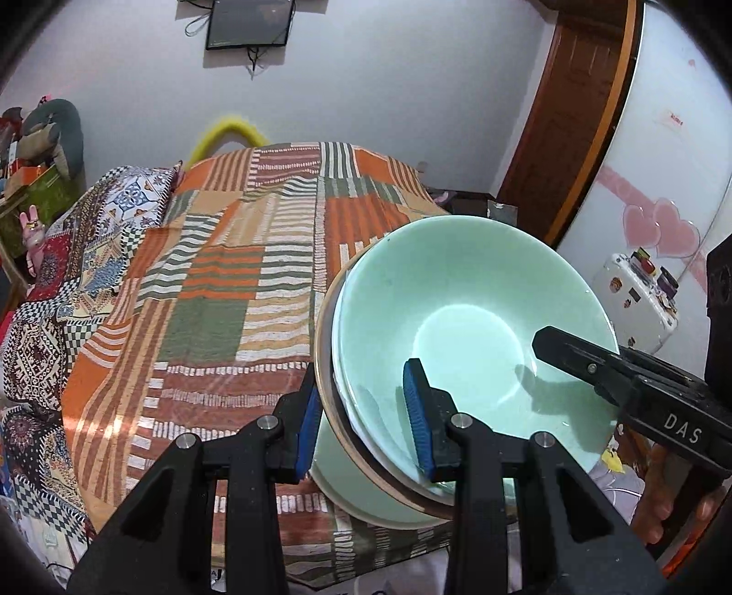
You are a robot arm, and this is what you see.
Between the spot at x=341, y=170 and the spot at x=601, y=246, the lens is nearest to the spot at x=341, y=170.
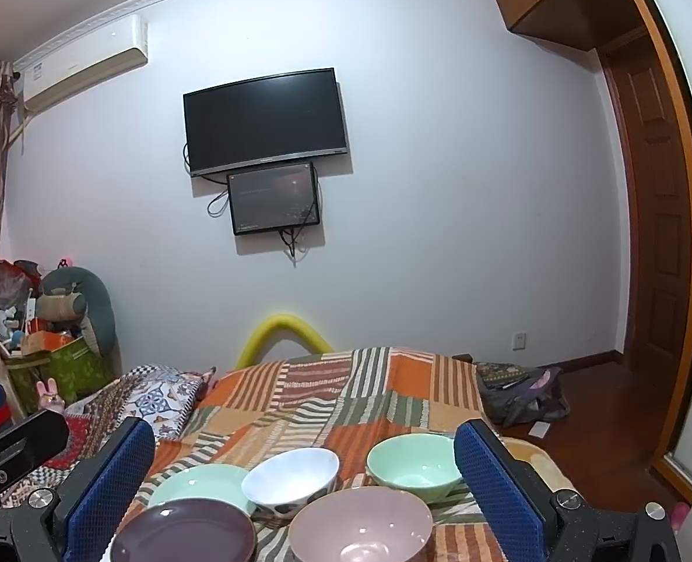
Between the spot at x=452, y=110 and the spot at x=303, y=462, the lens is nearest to the spot at x=303, y=462.
